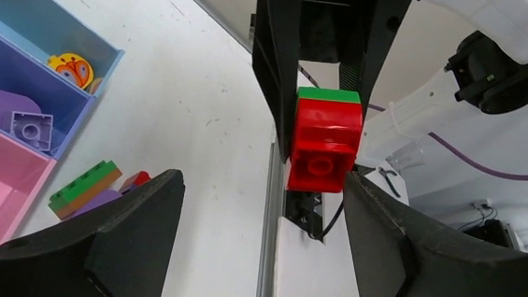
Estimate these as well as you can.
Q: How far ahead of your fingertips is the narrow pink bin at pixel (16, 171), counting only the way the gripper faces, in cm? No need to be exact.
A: 9
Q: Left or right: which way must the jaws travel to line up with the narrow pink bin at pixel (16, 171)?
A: left
